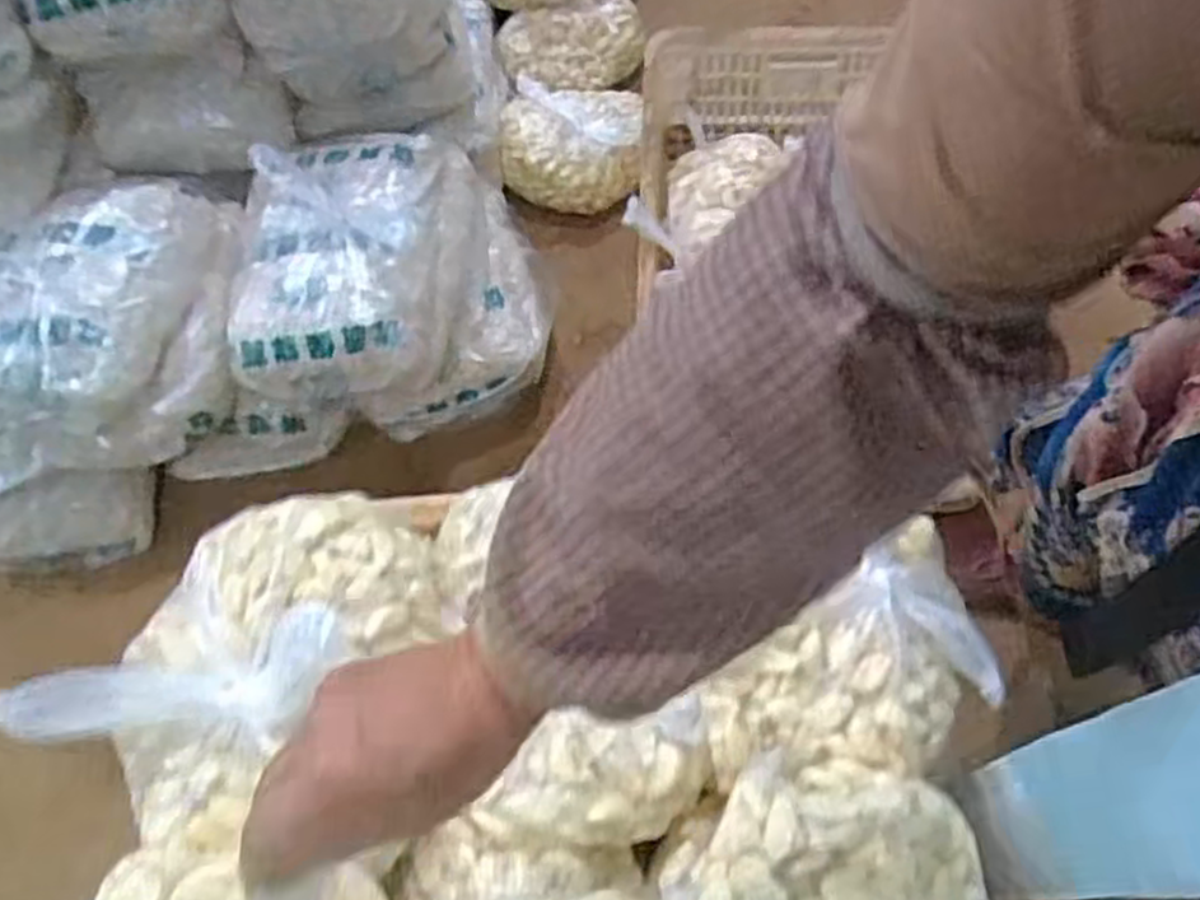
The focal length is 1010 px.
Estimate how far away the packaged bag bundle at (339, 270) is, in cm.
107.8
